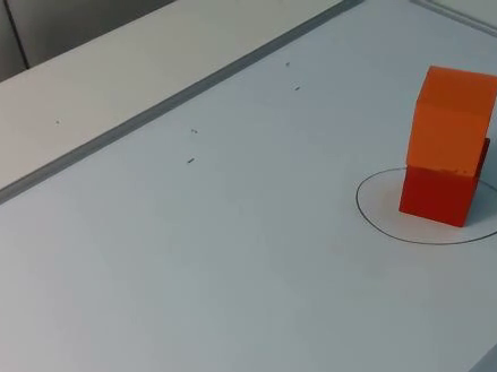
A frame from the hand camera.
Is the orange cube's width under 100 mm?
yes
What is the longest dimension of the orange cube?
68 mm
